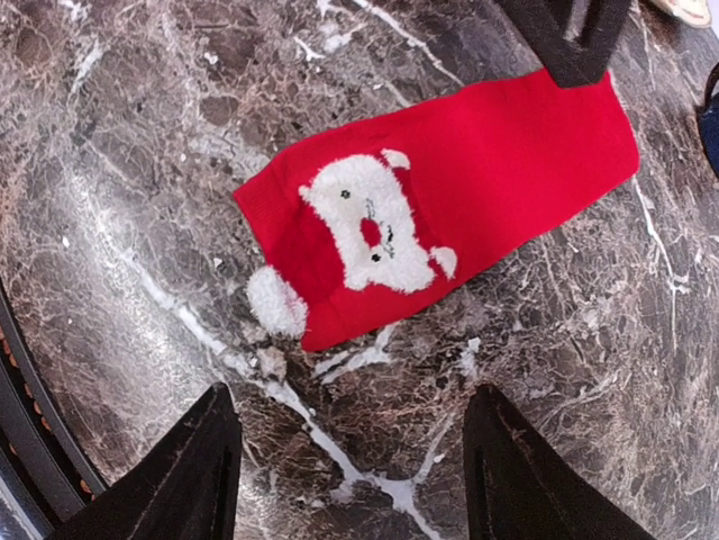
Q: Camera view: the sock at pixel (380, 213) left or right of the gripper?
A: right
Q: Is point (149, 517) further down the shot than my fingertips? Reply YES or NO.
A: YES
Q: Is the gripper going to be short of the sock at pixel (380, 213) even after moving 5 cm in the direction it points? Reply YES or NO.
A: YES
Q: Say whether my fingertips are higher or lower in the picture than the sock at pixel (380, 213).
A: lower
